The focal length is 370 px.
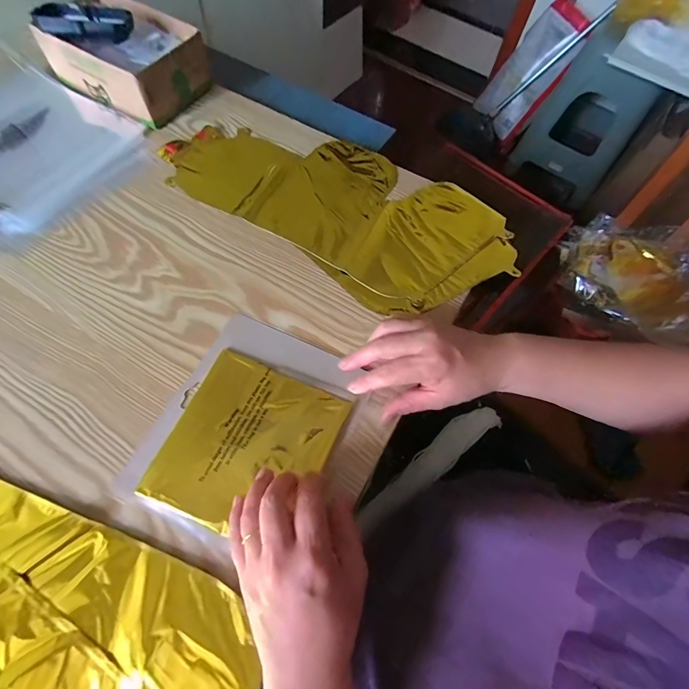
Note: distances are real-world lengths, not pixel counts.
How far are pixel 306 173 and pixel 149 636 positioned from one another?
1.615 feet

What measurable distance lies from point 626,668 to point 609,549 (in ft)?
0.165

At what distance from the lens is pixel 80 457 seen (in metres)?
0.323

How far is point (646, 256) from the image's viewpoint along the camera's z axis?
2.506ft

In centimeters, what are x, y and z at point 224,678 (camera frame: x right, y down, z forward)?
(-8.4, 23.3, 25.9)

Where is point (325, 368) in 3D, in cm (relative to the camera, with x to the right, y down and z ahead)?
(-1.9, 2.4, 36.6)

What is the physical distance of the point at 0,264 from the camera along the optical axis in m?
0.405

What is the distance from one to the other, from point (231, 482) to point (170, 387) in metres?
0.113

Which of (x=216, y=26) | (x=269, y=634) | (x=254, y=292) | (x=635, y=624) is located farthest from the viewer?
(x=216, y=26)

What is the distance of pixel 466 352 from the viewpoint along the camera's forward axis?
313 mm

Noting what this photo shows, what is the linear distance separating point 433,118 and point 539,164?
1.763 ft

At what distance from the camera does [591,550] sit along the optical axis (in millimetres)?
204

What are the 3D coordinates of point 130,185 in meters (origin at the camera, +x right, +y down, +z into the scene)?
(-0.270, -0.201, 0.469)

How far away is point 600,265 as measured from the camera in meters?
0.729

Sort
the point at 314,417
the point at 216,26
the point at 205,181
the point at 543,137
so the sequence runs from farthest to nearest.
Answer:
the point at 543,137 > the point at 216,26 > the point at 205,181 > the point at 314,417

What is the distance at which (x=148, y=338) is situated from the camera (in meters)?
0.376

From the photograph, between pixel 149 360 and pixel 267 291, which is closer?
pixel 149 360

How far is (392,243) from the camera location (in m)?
0.445

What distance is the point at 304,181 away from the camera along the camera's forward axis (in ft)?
1.567

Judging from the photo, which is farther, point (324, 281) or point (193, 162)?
point (193, 162)

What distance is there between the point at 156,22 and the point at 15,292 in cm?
42.7

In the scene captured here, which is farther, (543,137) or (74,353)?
(543,137)

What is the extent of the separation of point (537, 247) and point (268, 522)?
861mm
